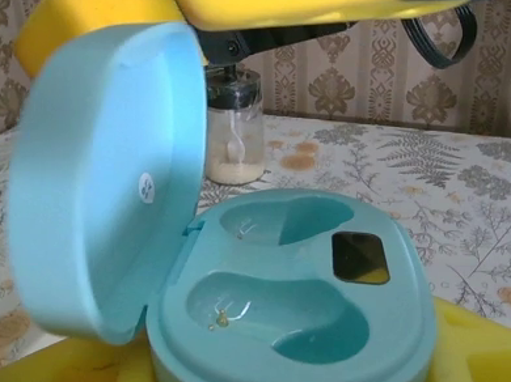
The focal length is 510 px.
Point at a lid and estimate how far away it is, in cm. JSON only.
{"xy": [105, 182], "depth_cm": 6.9}
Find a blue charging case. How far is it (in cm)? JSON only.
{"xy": [279, 302], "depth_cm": 7.3}
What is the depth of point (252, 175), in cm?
54.3
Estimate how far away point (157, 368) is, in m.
0.062
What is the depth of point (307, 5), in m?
0.078
